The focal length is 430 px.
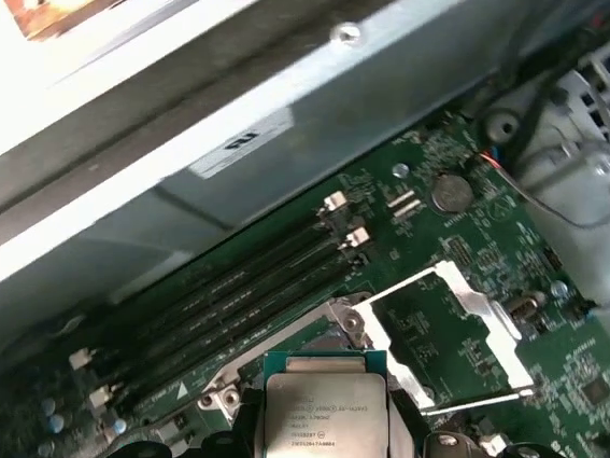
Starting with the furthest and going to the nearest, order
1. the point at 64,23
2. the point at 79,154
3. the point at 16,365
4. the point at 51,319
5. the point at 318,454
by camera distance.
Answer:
1. the point at 64,23
2. the point at 16,365
3. the point at 51,319
4. the point at 318,454
5. the point at 79,154

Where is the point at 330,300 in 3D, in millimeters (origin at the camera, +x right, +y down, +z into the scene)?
(13, 35, 211)

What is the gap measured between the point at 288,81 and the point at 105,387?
18.2cm

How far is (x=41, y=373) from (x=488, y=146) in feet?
0.880

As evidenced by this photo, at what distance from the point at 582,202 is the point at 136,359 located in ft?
0.833

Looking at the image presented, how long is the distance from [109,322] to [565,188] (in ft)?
0.843

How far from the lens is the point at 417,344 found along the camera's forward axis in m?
0.214

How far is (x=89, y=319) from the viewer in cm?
21.3

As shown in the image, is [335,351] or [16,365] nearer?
[335,351]

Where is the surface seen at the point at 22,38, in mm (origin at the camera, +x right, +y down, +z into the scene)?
(-166, -112, 248)

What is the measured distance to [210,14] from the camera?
24.8 centimetres

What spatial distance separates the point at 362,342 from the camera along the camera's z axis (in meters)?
0.210

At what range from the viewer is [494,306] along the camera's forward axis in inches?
6.30

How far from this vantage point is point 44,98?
0.245 meters

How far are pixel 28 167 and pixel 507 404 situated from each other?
0.226 meters

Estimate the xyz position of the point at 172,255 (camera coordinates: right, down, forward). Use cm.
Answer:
(-6.0, 1.2, 19.2)

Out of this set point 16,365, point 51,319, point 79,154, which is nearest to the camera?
point 79,154

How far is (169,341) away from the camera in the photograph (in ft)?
0.699

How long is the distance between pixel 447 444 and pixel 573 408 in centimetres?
15.0

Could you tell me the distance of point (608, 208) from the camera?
0.770 ft

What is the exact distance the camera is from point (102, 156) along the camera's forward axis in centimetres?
7.2

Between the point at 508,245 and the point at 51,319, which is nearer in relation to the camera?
the point at 51,319

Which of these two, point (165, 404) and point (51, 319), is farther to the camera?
point (165, 404)
